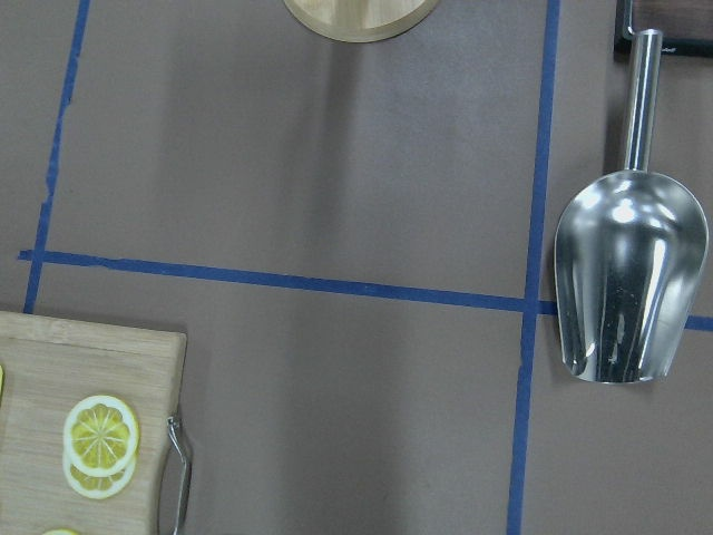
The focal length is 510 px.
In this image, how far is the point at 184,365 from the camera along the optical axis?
1.337ft

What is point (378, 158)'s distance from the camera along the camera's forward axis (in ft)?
1.345

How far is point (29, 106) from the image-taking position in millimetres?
448

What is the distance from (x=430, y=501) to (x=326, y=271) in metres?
0.187

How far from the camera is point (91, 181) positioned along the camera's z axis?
434mm

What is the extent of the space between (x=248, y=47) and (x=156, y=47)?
8.2 cm

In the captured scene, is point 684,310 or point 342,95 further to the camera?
point 342,95

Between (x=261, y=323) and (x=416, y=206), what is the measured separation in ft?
0.500

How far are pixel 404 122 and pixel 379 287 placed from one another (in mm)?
133

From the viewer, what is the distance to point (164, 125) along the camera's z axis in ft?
1.420

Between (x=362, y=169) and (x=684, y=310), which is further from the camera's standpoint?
(x=362, y=169)

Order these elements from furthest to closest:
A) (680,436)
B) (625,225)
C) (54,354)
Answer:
(54,354) > (680,436) > (625,225)

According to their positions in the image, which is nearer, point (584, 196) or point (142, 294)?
point (584, 196)

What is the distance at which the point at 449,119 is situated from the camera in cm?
40.7

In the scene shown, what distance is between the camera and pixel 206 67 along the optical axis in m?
0.435

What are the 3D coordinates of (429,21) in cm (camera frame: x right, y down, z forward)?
(5.8, -19.8, 41.9)

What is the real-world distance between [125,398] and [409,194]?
268mm

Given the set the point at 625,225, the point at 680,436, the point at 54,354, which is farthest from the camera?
the point at 54,354

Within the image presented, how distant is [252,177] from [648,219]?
29.2 cm

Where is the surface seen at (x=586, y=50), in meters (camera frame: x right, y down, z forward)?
(0.179, -0.168, 0.402)

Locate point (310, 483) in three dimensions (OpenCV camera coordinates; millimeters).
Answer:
(-36, 164, 388)

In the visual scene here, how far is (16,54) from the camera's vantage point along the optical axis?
0.456 metres

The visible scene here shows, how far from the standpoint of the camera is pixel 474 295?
1.280 feet
